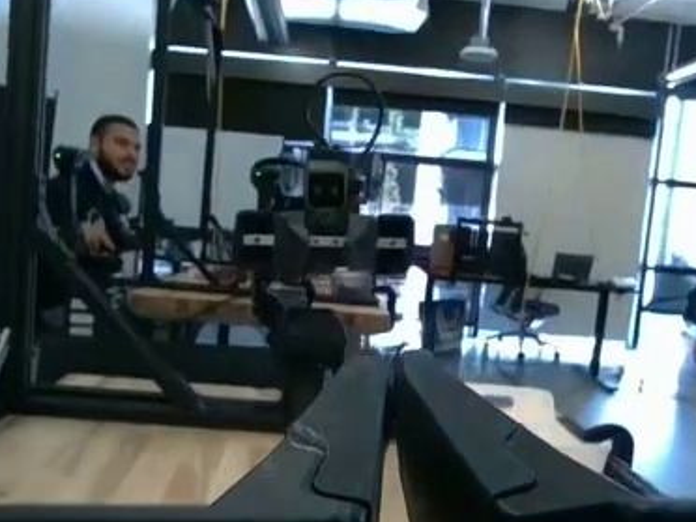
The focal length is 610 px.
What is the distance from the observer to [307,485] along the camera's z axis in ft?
0.197

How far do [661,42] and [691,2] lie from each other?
1.119 feet

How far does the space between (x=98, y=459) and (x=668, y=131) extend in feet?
17.031

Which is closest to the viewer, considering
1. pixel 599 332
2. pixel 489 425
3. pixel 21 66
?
pixel 489 425

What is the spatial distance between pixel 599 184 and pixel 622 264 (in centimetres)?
65.7

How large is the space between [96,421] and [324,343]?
11.73 inches

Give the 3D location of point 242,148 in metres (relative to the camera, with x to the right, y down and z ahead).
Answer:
(-0.781, -0.826, 4.515)

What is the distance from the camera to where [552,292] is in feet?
15.352

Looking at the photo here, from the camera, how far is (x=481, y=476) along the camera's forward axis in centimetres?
6.3

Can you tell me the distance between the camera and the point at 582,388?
437.1 centimetres

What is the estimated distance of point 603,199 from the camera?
480.6 centimetres

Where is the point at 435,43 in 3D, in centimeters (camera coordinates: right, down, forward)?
(70.6, -175.9, 498.9)

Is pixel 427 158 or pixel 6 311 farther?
pixel 427 158

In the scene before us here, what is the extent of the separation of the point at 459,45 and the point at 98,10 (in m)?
2.733

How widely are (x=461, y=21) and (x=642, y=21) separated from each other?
1.451 metres

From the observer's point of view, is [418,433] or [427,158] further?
[427,158]

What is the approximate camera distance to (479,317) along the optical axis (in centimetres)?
453.6

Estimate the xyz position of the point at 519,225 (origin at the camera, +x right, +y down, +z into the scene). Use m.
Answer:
(1.247, -0.257, 4.455)

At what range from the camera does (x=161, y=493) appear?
57.0 cm

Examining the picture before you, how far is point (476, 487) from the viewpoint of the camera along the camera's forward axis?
0.063 meters

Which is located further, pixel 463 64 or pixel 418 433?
pixel 463 64

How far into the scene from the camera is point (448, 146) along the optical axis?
16.137 ft

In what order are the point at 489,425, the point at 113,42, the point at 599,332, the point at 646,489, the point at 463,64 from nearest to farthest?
the point at 489,425
the point at 646,489
the point at 113,42
the point at 599,332
the point at 463,64
